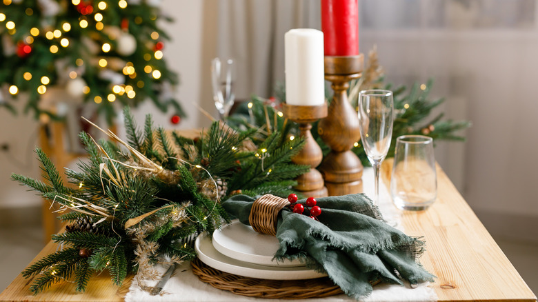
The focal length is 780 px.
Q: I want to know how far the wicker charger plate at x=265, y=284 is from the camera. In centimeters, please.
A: 130.3 centimeters
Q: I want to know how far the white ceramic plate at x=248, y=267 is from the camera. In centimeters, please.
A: 130.7 centimeters
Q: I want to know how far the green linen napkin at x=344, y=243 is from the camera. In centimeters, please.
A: 130.1 centimeters
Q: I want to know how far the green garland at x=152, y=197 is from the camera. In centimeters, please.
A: 144.0 centimeters
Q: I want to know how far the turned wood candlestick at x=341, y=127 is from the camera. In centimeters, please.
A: 171.5 centimeters
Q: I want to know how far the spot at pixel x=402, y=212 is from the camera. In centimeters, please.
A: 165.9 centimeters
